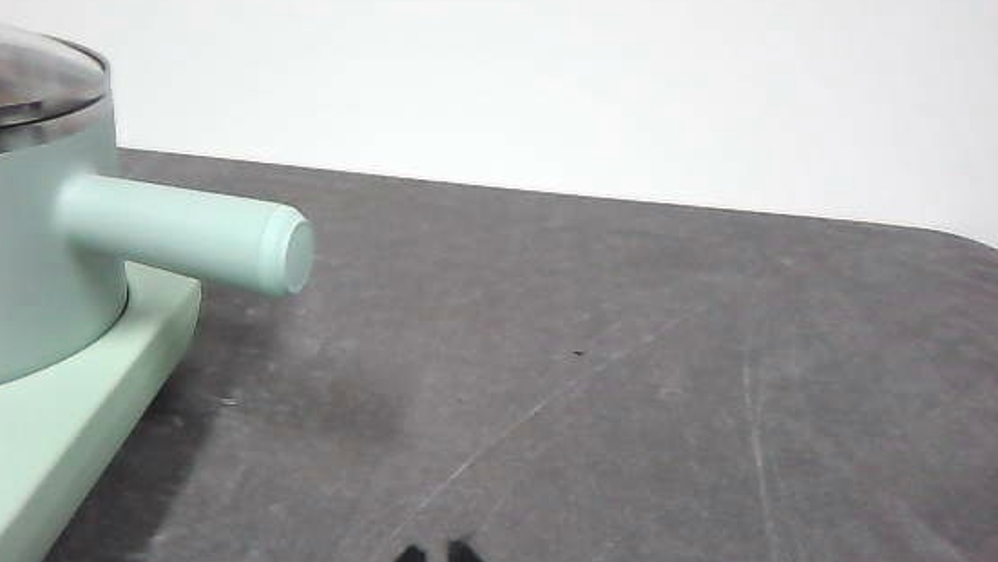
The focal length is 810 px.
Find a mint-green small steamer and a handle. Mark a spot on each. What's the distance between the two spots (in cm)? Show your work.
Mint-green small steamer: pixel (22, 296), depth ≈ 27.8 cm
Handle: pixel (234, 242), depth ≈ 26.4 cm
Gap in the image plane ≈ 7.7 cm
Depth gap = 27.8 − 26.4 = 1.4 cm
Distance = √(gap in the image plane² + depth gap²) = √(7.7² + 1.4²) = 7.8 cm
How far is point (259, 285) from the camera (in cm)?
26.8
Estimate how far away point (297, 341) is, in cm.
44.4
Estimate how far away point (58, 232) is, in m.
0.280
